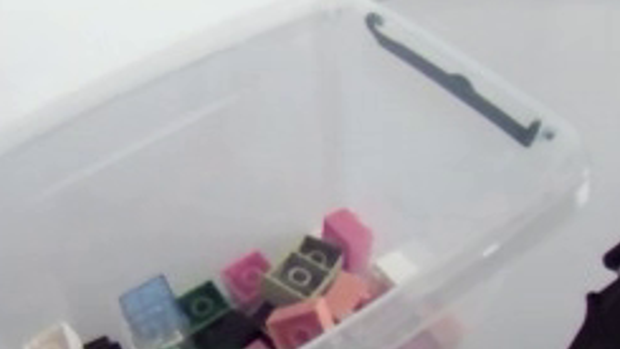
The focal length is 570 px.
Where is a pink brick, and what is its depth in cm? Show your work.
Location: (347, 228)
Edge pixels: (331, 212), (368, 263)
Span in pixels = √((368 - 331)² + (263 - 212)²) = 63 px
True span ≈ 4.2 cm
Depth = focal length · true span / span in pixels = 570 · 4.2 / 63 = 38.0 cm
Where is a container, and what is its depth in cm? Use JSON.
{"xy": [302, 117], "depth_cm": 34.0}
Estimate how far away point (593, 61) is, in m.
0.536
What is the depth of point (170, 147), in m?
0.301
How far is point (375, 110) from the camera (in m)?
0.322
